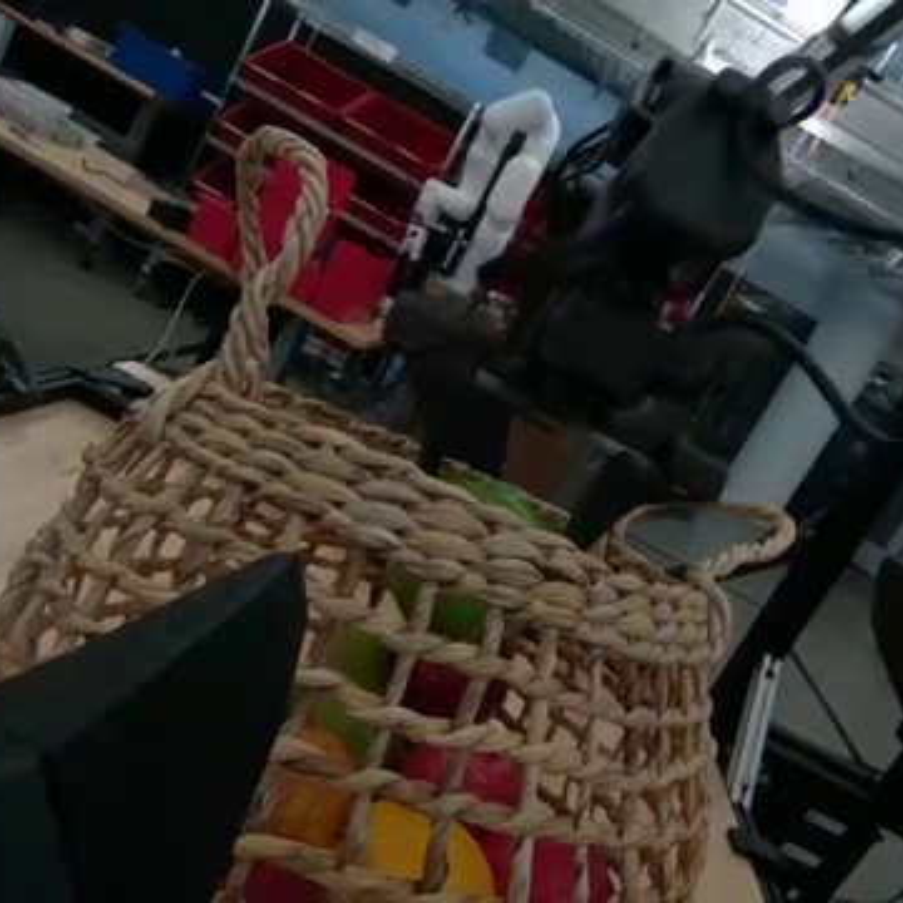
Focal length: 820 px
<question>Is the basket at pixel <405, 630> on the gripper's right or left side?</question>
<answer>left</answer>
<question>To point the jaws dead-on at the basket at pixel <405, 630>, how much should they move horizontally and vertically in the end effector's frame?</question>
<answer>left by 4.9 cm, down by 7.6 cm</answer>
